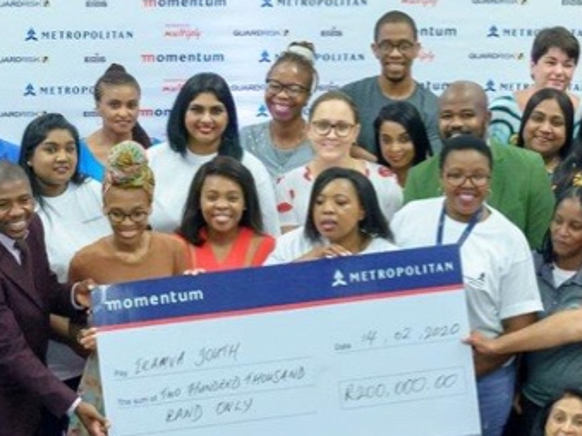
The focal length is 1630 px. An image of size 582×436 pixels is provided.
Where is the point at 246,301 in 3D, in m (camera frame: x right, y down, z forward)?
(-0.13, 0.23, 4.56)

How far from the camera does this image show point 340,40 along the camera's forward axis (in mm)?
7303

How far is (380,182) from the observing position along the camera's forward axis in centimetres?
530

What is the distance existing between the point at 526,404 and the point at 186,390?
108 centimetres

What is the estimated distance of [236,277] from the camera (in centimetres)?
456

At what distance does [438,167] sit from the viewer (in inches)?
203

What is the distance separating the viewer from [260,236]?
4.93 metres

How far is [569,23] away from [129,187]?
3.25 m

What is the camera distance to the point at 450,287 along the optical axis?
4629 mm

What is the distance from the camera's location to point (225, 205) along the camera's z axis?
4.82 metres

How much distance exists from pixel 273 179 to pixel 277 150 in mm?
140

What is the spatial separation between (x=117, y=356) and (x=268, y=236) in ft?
2.26

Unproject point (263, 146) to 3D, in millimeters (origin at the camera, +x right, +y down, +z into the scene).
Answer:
(-98, -253, 5784)

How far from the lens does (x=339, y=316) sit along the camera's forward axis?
15.1 ft

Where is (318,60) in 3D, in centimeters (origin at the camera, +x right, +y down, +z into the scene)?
(12, -70, 730)

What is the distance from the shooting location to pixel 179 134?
5.42 m

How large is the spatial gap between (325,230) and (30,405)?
1.02m

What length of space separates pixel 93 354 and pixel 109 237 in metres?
0.36
